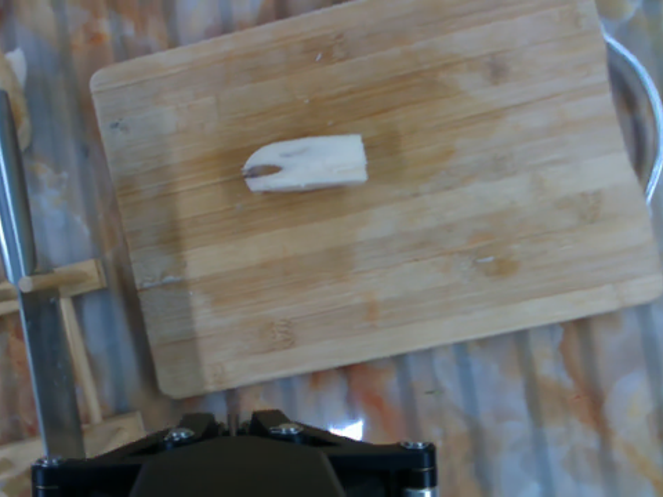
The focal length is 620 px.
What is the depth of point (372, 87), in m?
0.413
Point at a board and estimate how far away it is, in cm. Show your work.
Location: (488, 240)
Endpoints: (126, 237), (616, 125)
Size in the image = √((616 - 126)² + (237 - 125)²) = 503 px
Actual size ≈ 32.6 cm
Distance from the camera = focal length · actual size / size in the image = 620 · 32.6 / 503 = 40.2 cm
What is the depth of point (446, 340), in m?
0.407
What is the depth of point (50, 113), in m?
0.455
